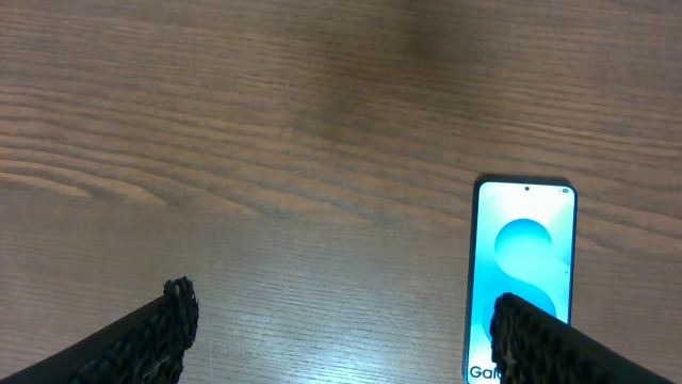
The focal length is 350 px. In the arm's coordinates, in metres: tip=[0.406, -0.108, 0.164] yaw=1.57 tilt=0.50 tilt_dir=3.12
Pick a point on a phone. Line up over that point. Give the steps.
Phone: pixel (522, 249)
Where the gripper would land: (338, 246)
Offset right in the picture ≈ 0.137 m
Offset up in the picture ≈ 0.001 m
Picture right, in the arm's axes = (cos(yaw), sin(yaw)) = (cos(1.57), sin(1.57)) = (0.001, 1.000)
Picture up, in the arm's axes = (-sin(yaw), cos(yaw)) = (-1.000, 0.001)
Move = offset right × picture right + offset up × picture up = 0.137 × (0.001, 1.000) + 0.001 × (-1.000, 0.001) = (-0.001, 0.137) m
New position = tip + move = (0.406, -0.108) + (-0.001, 0.137) = (0.405, 0.029) m
Distance to move = √((-0.001)² + 0.137²) = 0.137 m
Lined up before moving (within 0.02 m)? 0.137 ≥ 0.02, so no
